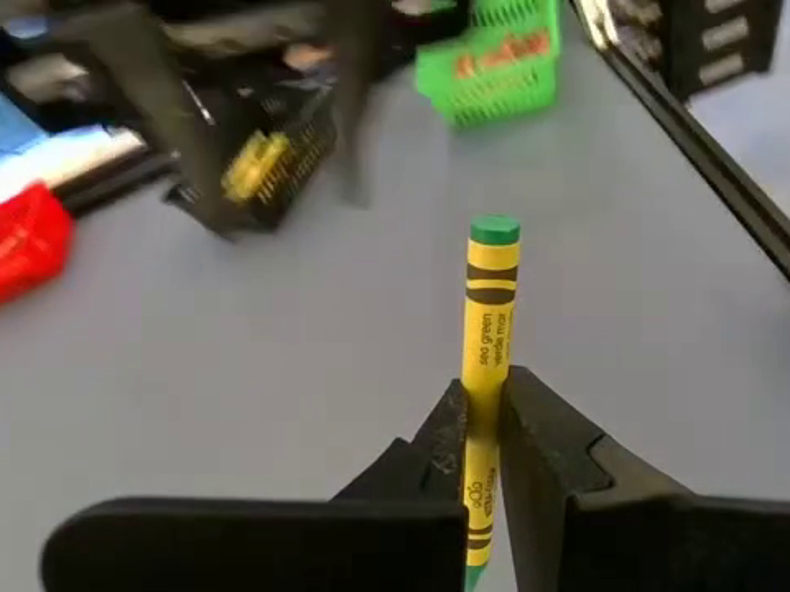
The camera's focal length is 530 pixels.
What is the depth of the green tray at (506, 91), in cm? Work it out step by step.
Physical span ~ 11.6 cm
Opposite edges: (417, 63), (557, 63)
Span in pixels = 557 - 417 = 140 px
Depth = focal length * physical span / span in pixels = 530 * 11.6 / 140 = 43.9 cm
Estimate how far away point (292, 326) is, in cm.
40.6
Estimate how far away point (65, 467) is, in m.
0.407
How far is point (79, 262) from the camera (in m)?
0.579
